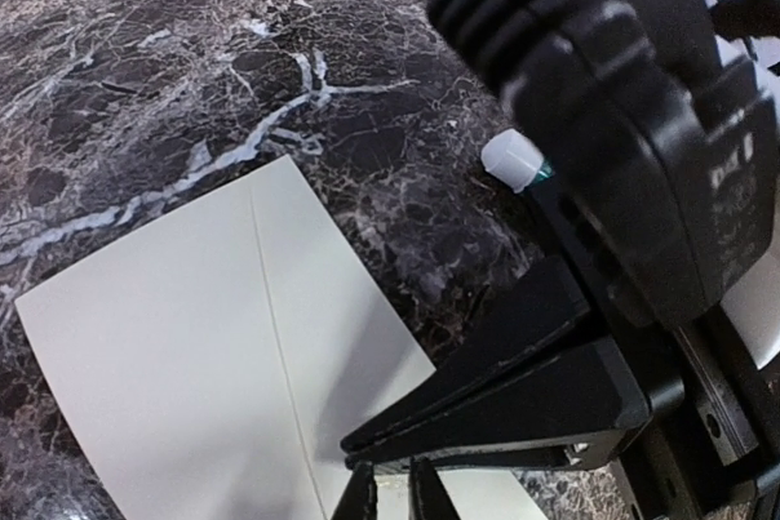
### Suppose the image is rotated 180 degrees. Which of the envelope or the white cap at <512, 159> would end up nearer the top edge?
the envelope

### With the camera's rightward direction counted as positive, is the sideways correction the gripper needs to line up with the envelope positive or negative?
negative

### Looking through the back of a transparency of this image, is the envelope on the right or left of the white cap at <512, 159>?
right

### Viewed upside down, would the white cap at <512, 159> look lower in the photo than the envelope?
yes

